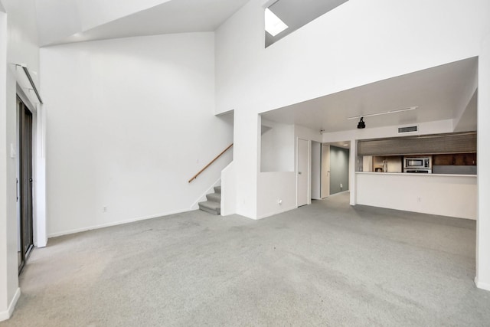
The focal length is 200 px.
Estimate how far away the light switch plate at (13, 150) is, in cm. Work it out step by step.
Edge pixels: (12, 143), (12, 158)
Real size ≈ 13.1 cm
Size in the image = 158 − 143 = 15 px
Distance = focal length × real size / size in the image = 200 × 13.1 / 15 = 174.7 cm
